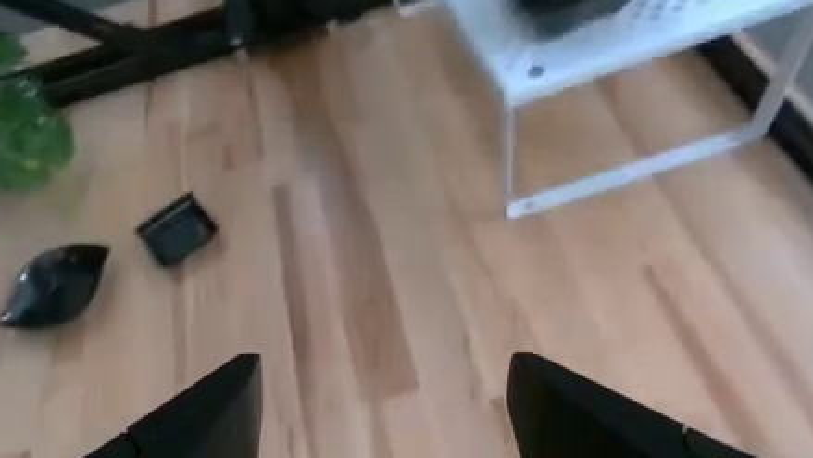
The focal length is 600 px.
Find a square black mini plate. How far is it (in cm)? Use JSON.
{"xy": [180, 229], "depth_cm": 54.6}
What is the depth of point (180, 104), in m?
0.667
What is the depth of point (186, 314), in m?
0.510
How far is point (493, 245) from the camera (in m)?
0.479
